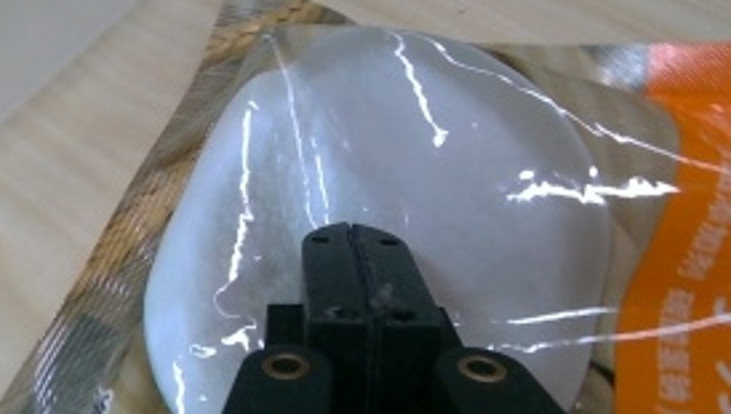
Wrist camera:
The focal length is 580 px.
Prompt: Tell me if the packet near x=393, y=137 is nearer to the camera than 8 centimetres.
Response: No

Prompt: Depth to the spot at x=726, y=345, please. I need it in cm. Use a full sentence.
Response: Along the camera's viewing axis, the spot at x=726, y=345 is 13.2 centimetres out.

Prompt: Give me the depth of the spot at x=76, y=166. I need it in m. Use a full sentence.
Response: From the viewpoint of this photo, the spot at x=76, y=166 is 0.140 metres away.

